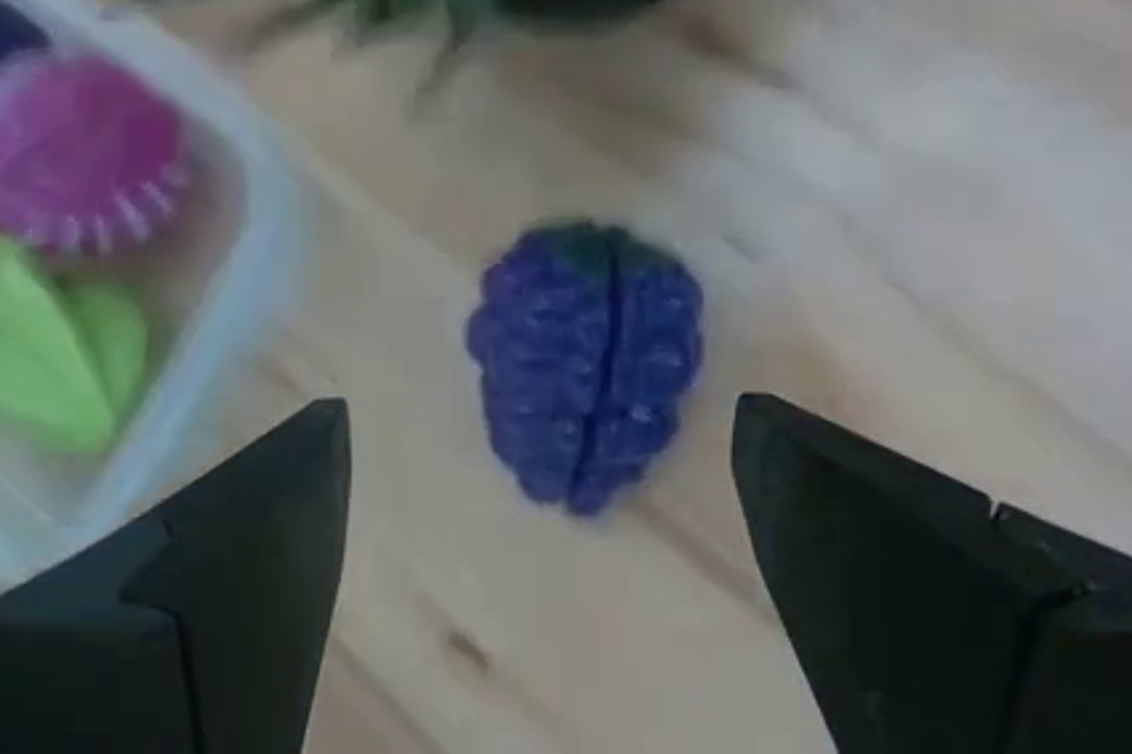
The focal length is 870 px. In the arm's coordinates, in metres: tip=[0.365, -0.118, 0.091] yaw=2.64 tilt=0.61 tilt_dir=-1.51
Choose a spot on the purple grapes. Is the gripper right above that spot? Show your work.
Purple grapes: pixel (589, 361)
Spot straight below the gripper: (632, 420)
Error right in the picture ≈ -0.006 m
Error up in the picture ≈ 0.011 m
Picture right, in the arm's axes = (cos(yaw), sin(yaw)) = (cos(2.64), sin(2.64)) = (-0.877, 0.481)
Picture up, in the arm's axes = (-sin(yaw), cos(yaw)) = (-0.481, -0.877)
Move = error right × picture right + error up × picture up = -0.006 × (-0.877, 0.481) + 0.011 × (-0.481, -0.877) = (0.000, -0.013) m
Goal = tip + move = (0.365, -0.118) + (0.000, -0.013) = (0.365, -0.131) m
Length of the move = √(0.000² + (-0.013)²) = 0.013 m
Lined up (within 0.02 m)? 0.013 < 0.02, so yes
